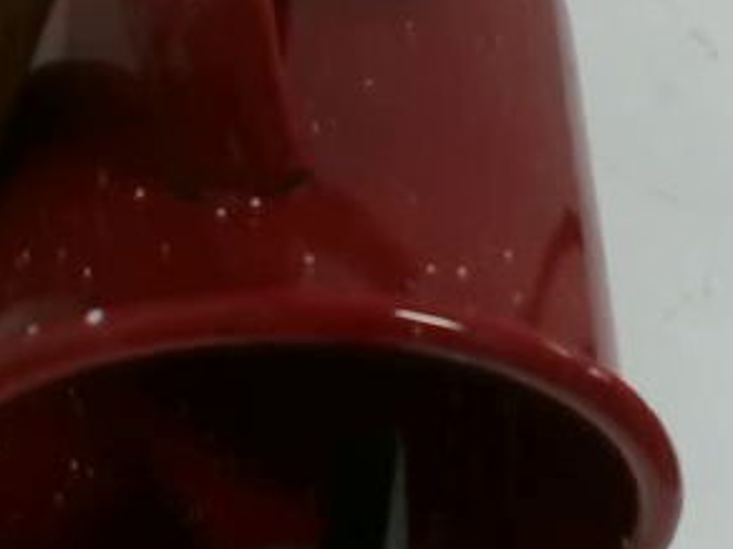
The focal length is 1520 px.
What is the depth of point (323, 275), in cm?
15.5
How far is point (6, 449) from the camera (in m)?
0.21
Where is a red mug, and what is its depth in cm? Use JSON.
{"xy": [283, 225], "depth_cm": 15.9}
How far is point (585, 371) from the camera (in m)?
0.17
